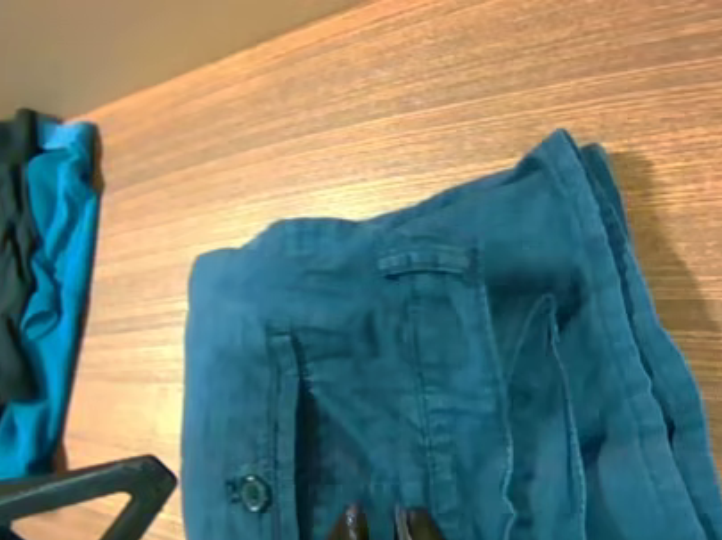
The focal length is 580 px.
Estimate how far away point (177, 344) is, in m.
0.44
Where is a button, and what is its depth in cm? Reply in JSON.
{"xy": [254, 489], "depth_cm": 25.0}
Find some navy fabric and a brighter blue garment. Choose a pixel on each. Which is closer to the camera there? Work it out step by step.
Navy fabric: at (437, 366), depth ≈ 24.9 cm
Brighter blue garment: at (61, 170), depth ≈ 55.6 cm
Comparison: 24.9 < 55.6
Answer: navy fabric
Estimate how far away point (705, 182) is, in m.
0.26
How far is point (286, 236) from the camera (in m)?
0.27
